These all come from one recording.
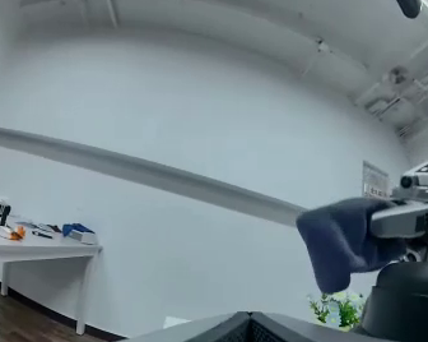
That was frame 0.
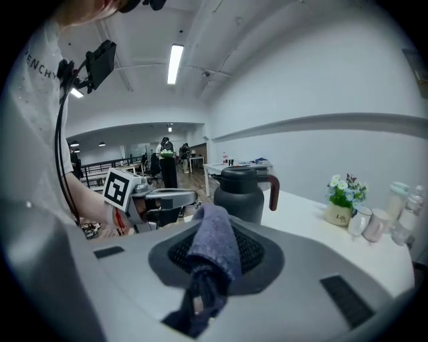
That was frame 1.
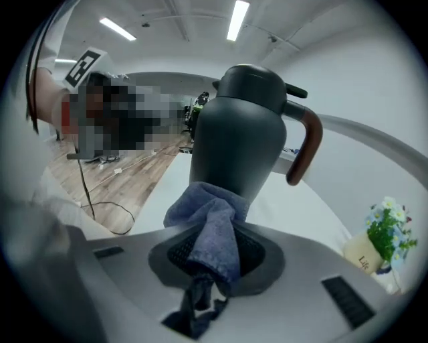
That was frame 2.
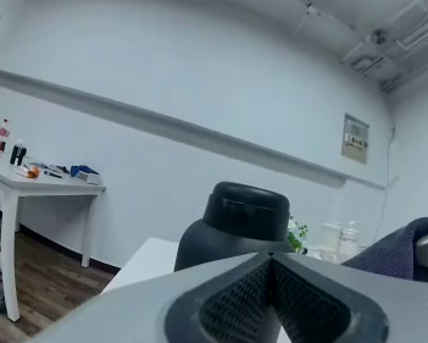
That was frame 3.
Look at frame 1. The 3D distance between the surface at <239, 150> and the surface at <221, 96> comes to 1.90 m.
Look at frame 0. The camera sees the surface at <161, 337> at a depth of 0.06 m.
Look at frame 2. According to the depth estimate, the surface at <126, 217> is 0.76 m from the camera.
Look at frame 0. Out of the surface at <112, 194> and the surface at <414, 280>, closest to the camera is the surface at <414, 280>.
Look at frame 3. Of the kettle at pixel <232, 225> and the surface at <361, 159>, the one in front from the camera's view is the kettle at pixel <232, 225>.
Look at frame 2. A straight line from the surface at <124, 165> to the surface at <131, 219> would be 1.13 m long.
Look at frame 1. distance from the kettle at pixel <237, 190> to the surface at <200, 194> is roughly 2.35 m
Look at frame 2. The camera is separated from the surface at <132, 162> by 1.51 m.
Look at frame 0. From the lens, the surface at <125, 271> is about 1.36 m away.
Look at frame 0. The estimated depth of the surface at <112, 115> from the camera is 1.73 m.
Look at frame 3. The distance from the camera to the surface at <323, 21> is 1.48 m.
